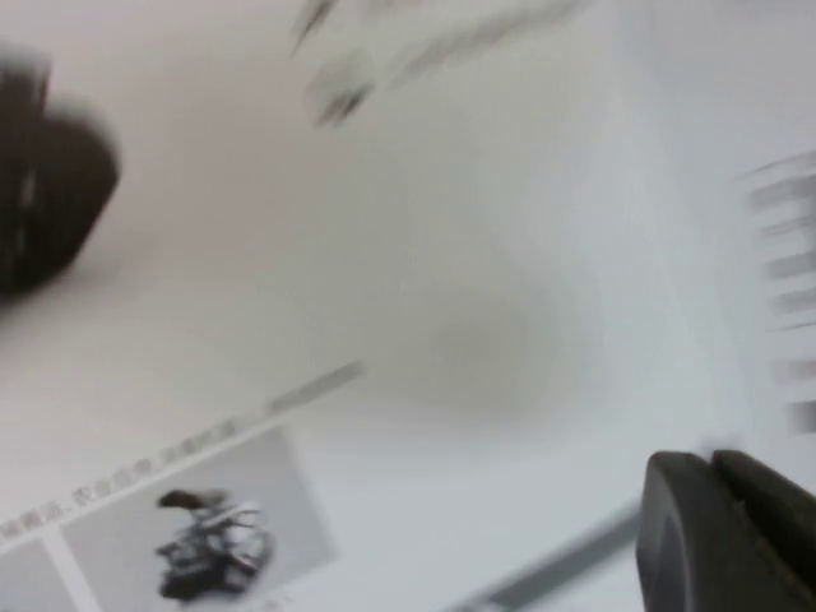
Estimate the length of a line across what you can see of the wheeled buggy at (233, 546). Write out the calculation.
Physical size ≈ 2.2 cm
Endpoints: (161, 546), (273, 546)
Size in pixels = 273 - 161 = 112 px
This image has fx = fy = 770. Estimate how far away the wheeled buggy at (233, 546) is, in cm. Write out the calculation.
Distance from the camera = focal length * physical size / size in pixels = 770 * 2.2 / 112 = 15.1 cm
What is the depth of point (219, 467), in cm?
15.5
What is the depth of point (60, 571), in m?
0.148
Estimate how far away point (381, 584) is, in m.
0.166
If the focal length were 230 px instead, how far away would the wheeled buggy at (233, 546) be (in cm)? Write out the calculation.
Distance from the camera = focal length * physical size / size in pixels = 230 * 2.2 / 112 = 4.5 cm
